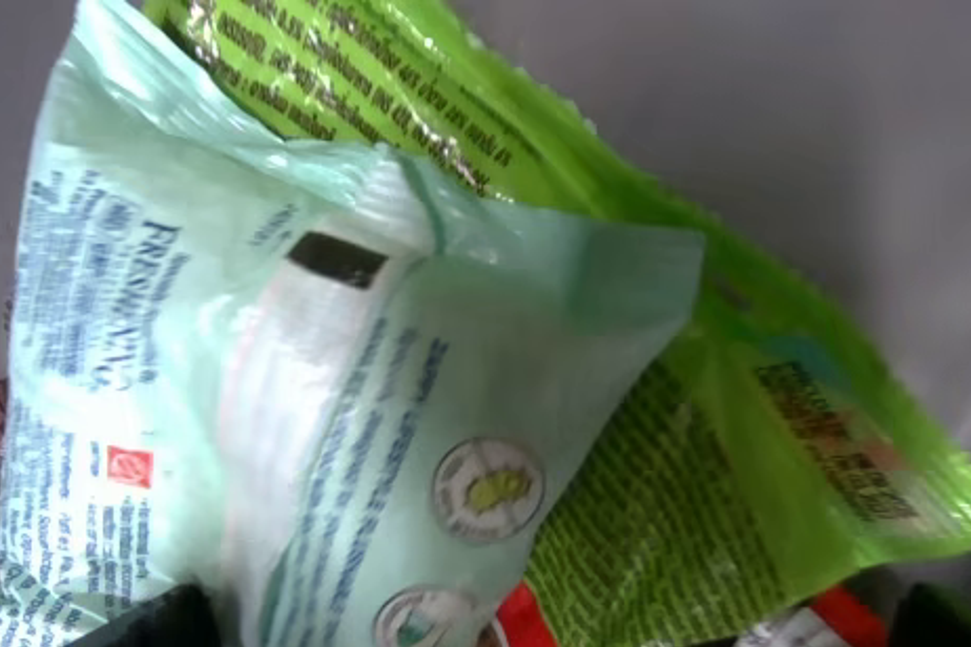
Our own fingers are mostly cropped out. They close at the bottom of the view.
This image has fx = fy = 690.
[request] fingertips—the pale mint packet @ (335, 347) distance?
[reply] 4.8 cm.
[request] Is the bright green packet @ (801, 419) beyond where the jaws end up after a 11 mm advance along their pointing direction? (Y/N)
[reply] Y.
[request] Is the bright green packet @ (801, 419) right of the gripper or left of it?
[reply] Right.
